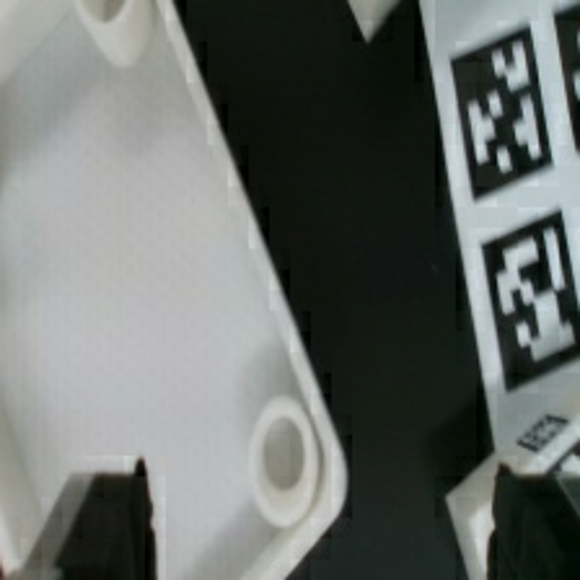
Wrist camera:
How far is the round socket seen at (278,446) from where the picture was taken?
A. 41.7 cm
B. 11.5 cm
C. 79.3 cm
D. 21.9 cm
D.
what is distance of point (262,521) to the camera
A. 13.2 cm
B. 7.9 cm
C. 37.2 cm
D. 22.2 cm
D.
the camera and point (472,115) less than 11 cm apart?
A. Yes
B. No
B.
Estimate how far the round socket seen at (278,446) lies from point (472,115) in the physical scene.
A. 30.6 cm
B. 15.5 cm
B.
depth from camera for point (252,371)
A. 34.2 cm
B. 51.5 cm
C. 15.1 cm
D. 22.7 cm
D.
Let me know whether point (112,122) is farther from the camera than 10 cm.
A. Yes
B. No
A.
